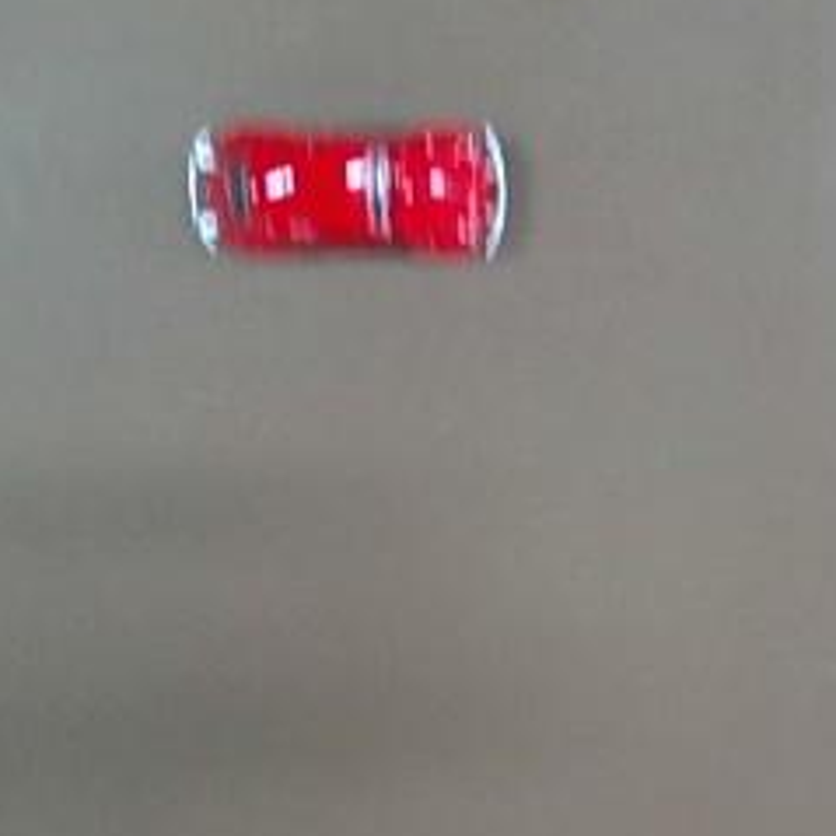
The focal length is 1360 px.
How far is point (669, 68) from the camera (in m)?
0.499
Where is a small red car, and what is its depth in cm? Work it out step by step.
Position in the image: (348, 194)
Edge pixels: (187, 192), (508, 192)
Size in pixels = 508 - 187 = 321 px
Real size ≈ 12.1 cm
Distance from the camera = focal length · real size / size in pixels = 1360 · 12.1 / 321 = 51.3 cm
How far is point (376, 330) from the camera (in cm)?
52.3
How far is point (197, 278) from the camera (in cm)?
51.9
